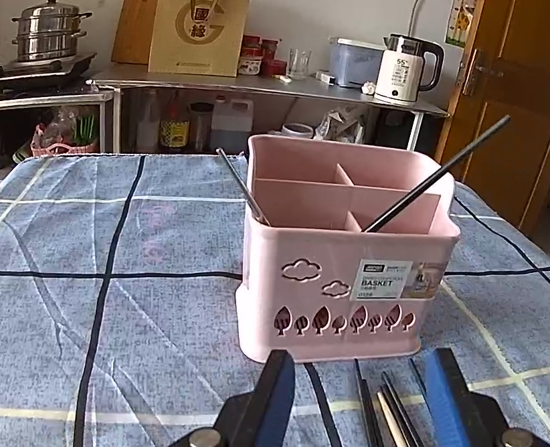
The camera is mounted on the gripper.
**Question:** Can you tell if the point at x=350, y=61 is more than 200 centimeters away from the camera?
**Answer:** nope

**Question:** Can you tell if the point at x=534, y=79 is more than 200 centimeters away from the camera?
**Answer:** nope

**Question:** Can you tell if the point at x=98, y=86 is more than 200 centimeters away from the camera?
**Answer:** nope

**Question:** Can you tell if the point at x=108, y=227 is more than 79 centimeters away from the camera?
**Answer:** nope

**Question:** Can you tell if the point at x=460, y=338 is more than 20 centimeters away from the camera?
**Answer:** yep

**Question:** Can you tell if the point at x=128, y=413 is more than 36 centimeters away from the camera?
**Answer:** nope

